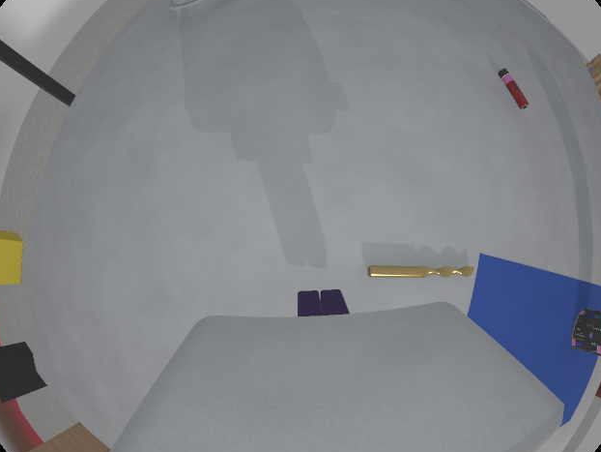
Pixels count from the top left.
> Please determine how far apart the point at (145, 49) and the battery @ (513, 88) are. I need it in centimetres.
45.0 centimeters.
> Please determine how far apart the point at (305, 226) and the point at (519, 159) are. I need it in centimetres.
22.1 centimeters.
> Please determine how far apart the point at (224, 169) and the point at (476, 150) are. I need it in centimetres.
20.9 centimeters.
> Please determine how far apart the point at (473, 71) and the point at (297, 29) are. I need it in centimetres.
19.5 centimeters.
